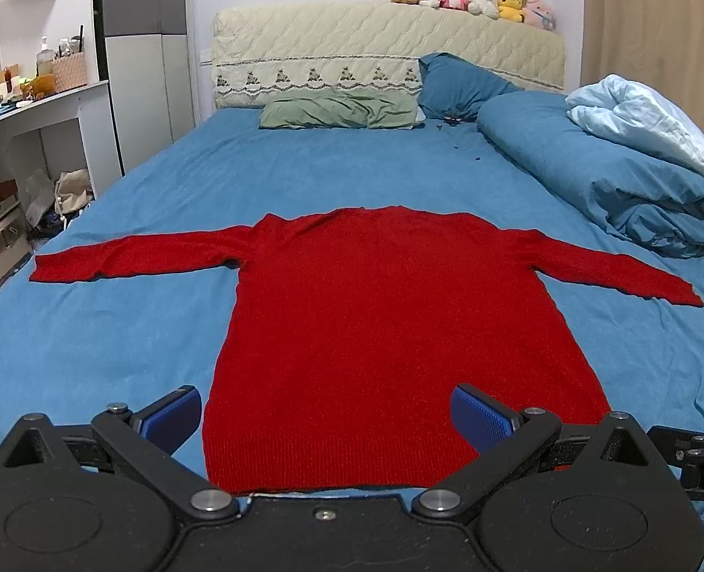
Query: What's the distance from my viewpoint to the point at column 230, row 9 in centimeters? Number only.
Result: 150.6
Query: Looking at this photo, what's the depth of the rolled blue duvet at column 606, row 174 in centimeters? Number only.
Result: 70.9
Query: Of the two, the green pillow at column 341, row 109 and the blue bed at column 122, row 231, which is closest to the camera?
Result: blue bed
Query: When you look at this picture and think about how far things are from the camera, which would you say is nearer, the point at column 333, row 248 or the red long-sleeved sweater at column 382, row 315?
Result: red long-sleeved sweater at column 382, row 315
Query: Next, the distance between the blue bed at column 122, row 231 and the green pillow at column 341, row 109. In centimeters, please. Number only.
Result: 104.2
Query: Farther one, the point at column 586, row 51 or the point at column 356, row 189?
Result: point at column 586, row 51
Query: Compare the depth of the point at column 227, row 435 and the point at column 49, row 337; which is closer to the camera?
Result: point at column 227, row 435
